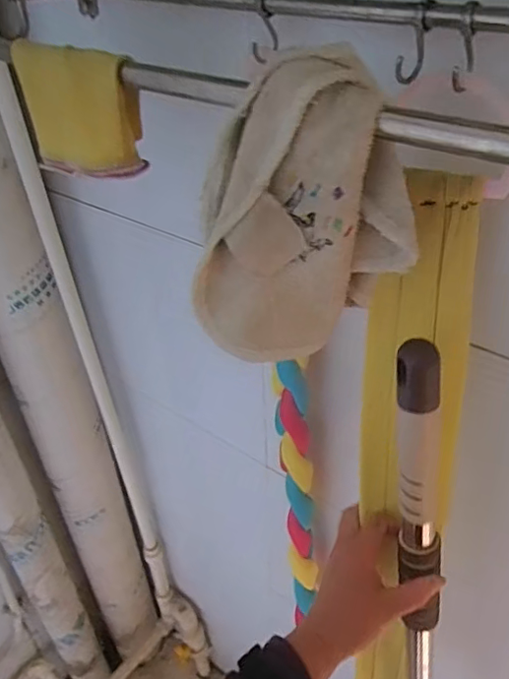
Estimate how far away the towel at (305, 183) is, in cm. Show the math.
Edges: (307, 47), (307, 356)
Actual size ≈ 16.6 cm
Size in pixels = 356 − 47 = 309 px
Focal length ≈ 550 px
Distance = focal length × actual size / size in pixels = 550 × 16.6 / 309 = 29.5 cm
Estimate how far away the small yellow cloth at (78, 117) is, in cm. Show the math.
Edges: (78, 48), (78, 174)
Actual size ≈ 9.1 cm
Size in pixels = 174 − 48 = 126 px
Distance = focal length × actual size / size in pixels = 550 × 9.1 / 126 = 39.7 cm
